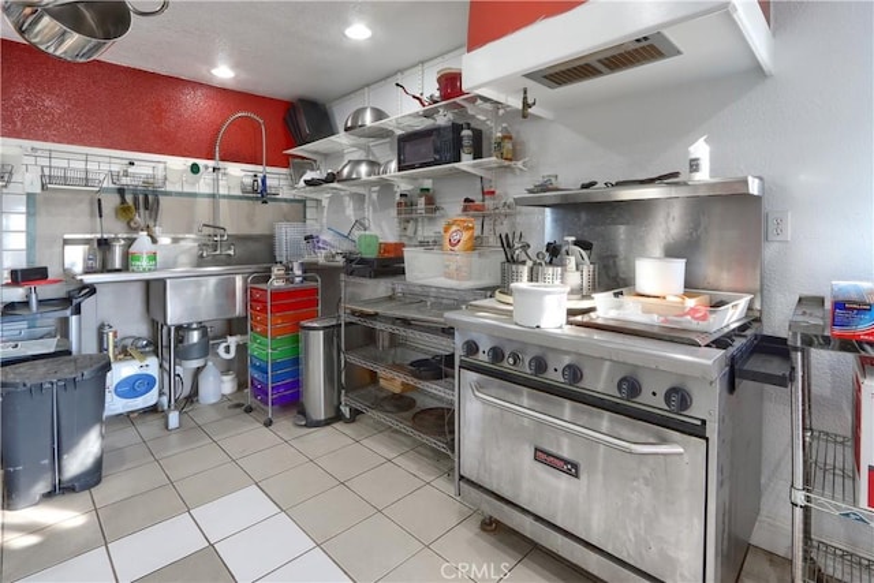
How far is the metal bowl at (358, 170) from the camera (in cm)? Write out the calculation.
Endpoints: (336, 172), (381, 166)
Real span ≈ 33.5 cm
Span in the image = √((381 − 336)² + (172 − 166)²) = 45 px
Focal length ≈ 440 px
Distance = focal length × real span / span in the image = 440 × 33.5 / 45 = 327.6 cm
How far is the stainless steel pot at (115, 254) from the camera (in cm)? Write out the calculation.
Endpoints: (115, 237), (115, 271)
Real span ≈ 23.2 cm
Span in the image = 271 − 237 = 34 px
Distance = focal length × real span / span in the image = 440 × 23.2 / 34 = 300.2 cm
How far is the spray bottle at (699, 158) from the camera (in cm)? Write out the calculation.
Endpoints: (702, 137), (702, 179)
Real span ≈ 16.2 cm
Span in the image = 179 − 137 = 42 px
Distance = focal length × real span / span in the image = 440 × 16.2 / 42 = 169.7 cm
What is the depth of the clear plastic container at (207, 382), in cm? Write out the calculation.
Endpoints: (209, 360), (209, 404)
Real span ≈ 33.5 cm
Span in the image = 404 − 360 = 44 px
Distance = focal length × real span / span in the image = 440 × 33.5 / 44 = 335.0 cm
